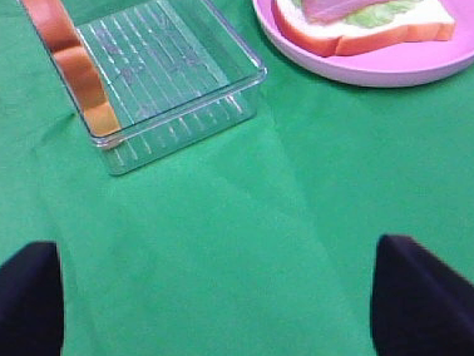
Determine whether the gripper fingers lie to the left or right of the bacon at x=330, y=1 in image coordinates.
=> left
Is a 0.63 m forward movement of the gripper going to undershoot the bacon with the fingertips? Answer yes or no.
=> no
